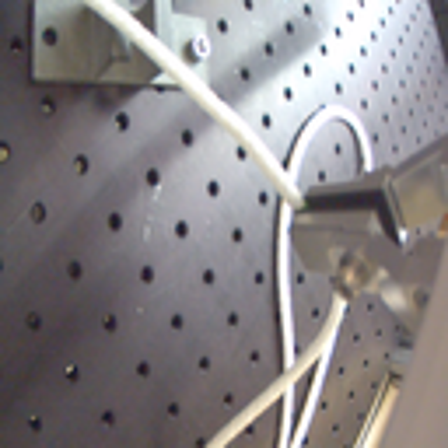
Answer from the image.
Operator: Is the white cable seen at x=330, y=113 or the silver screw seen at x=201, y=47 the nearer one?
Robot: The silver screw.
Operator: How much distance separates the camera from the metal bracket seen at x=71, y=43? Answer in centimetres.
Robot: ~14.1 cm.
